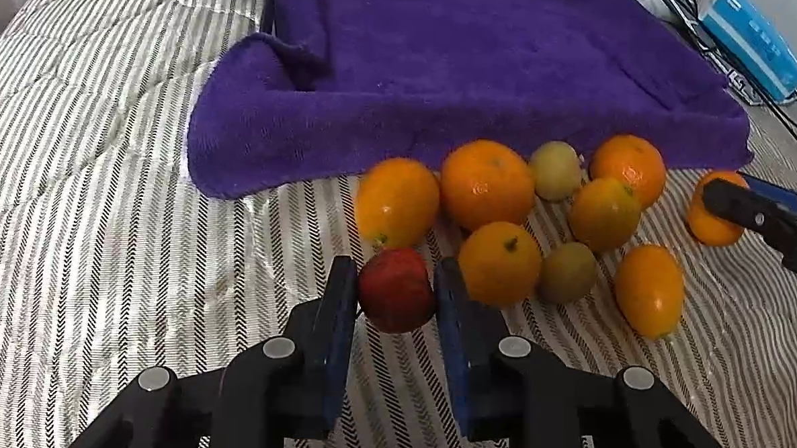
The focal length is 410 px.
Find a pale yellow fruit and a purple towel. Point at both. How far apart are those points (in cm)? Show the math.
Pale yellow fruit: pixel (556, 162), depth ≈ 18.1 cm
Purple towel: pixel (399, 48), depth ≈ 24.9 cm
Gap across the image ≈ 10.1 cm
Depth gap = 24.9 - 18.1 = 6.8 cm
Total distance = √(gap across the image² + depth gap²) = √(10.1² + 6.8²) = 12.2 cm
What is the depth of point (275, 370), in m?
0.069
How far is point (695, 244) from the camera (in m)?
0.189
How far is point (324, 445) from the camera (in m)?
0.108
